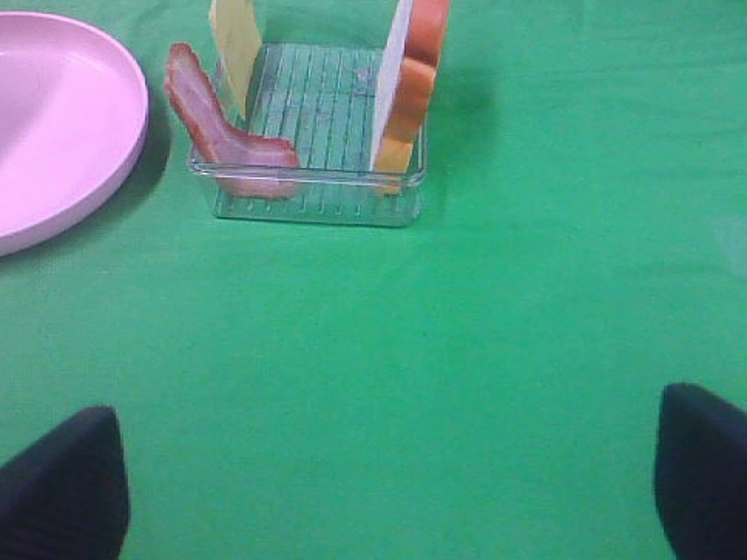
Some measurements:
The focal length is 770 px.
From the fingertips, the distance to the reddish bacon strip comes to 35 centimetres.
